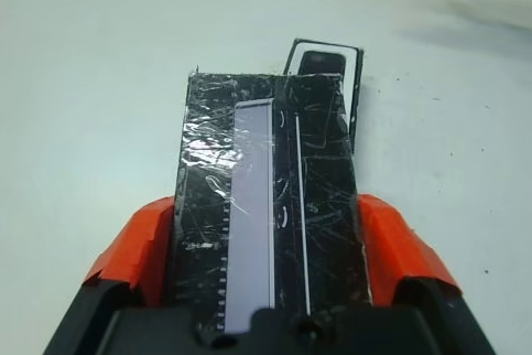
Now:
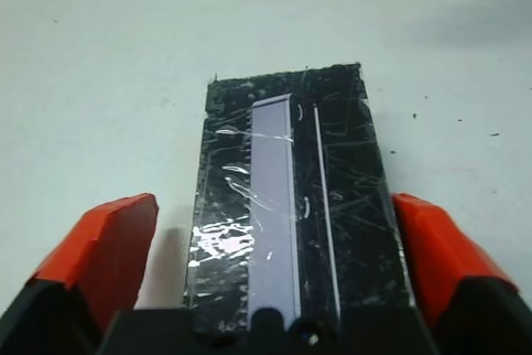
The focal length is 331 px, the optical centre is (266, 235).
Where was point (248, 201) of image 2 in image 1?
moved
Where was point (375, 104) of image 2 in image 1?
[381, 84]
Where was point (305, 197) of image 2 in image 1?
moved
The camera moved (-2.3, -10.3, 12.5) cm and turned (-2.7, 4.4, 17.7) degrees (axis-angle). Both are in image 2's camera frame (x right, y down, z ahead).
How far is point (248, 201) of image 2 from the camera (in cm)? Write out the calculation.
Same point in image 1: it moved, so can't triangulate
Depth by eye: about 10.1 cm
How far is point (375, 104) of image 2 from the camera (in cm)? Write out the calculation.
Same point in image 1: (381, 84)
Lens distortion: small
With the camera's turn undone = (381, 84) rotated by (2.7, -4.4, -17.7) degrees = (303, 43)
Parallax in x = 303 - 375 = -72 px
Pixels from centre = 303 - 266 = 37 px
Depth = (focal length * move right - pixels from centre * move ahead) / parallax = (331 * (-2.3) - 37 * 12.5) / (-72) = (-761.3 - 462.5) / (-72) = -1223.8 / (-72) = 17.0 cm
